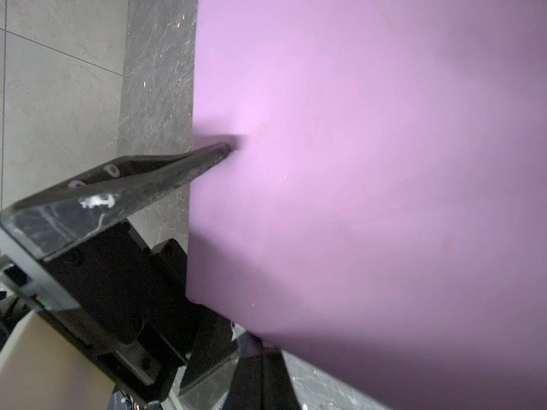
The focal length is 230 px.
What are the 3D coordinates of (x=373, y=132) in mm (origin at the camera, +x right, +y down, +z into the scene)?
(23, -15, 54)

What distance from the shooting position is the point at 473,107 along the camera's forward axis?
1.83 inches

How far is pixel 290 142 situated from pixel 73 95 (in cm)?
65.3

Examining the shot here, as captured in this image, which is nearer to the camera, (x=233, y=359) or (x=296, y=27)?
(x=296, y=27)

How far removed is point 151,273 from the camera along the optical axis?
12.9cm

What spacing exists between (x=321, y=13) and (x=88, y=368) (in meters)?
0.160

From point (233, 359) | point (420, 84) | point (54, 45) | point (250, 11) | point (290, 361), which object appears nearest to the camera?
point (420, 84)

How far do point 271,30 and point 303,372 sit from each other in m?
0.185

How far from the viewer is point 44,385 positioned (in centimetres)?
8.9

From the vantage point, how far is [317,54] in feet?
0.204

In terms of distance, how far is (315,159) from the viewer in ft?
0.207

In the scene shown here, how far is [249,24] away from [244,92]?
2.1 cm

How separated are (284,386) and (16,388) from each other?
3.98 inches

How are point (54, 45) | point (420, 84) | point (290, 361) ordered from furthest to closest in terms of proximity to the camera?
point (54, 45) > point (290, 361) > point (420, 84)

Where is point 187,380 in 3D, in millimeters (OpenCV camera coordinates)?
(-44, 84, 116)

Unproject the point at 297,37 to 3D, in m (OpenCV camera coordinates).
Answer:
(0.006, -0.044, 0.066)

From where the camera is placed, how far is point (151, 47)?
37.2 centimetres

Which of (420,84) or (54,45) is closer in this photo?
(420,84)

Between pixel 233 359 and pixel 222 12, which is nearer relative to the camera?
pixel 222 12

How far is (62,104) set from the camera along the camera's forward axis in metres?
0.483

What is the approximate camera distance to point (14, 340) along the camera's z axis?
0.282 feet

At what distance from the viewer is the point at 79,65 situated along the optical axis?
0.492m

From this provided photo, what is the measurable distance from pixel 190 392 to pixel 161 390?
21 millimetres
